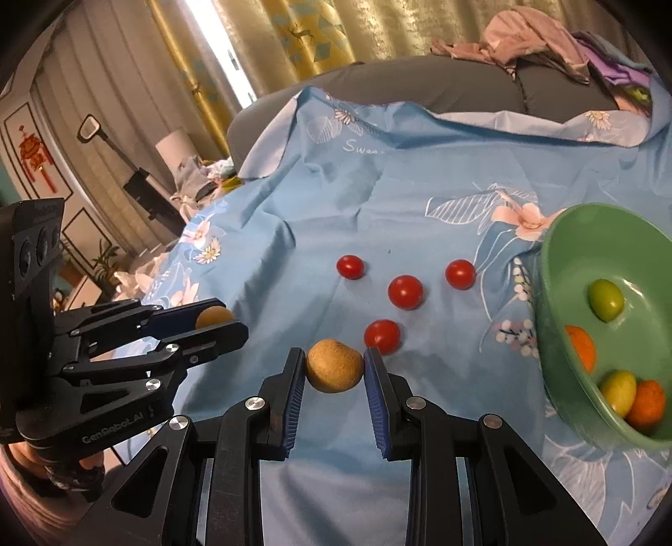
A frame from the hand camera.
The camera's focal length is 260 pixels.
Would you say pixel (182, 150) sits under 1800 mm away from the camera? yes
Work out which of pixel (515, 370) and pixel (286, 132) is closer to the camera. pixel (515, 370)
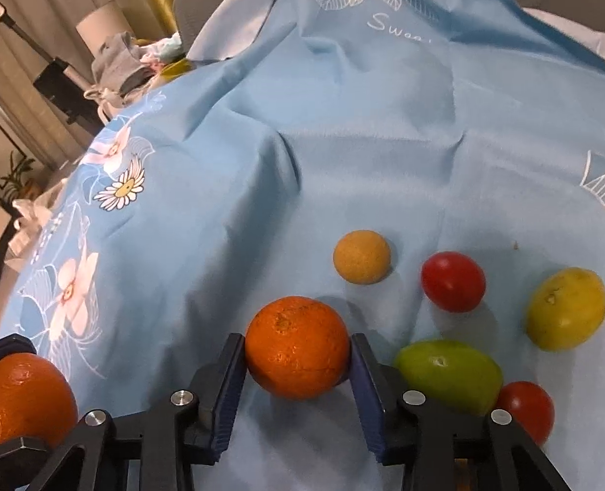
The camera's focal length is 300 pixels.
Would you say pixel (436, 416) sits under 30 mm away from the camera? no
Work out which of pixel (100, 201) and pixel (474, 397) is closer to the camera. pixel (474, 397)
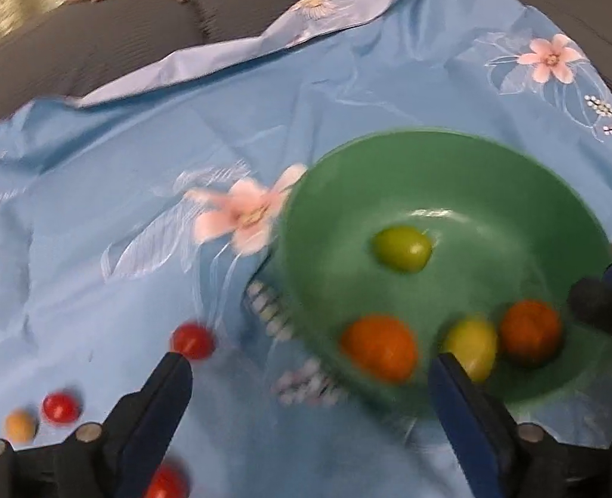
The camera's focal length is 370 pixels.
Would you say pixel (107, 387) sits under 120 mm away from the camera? no
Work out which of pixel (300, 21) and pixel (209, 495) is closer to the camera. pixel (209, 495)
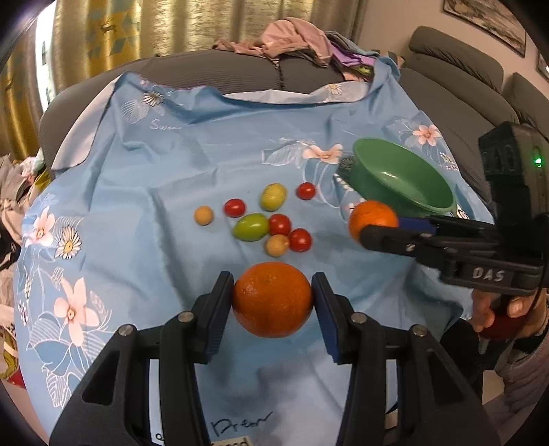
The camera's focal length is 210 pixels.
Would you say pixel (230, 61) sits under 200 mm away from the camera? no
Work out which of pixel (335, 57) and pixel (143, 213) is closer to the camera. pixel (143, 213)
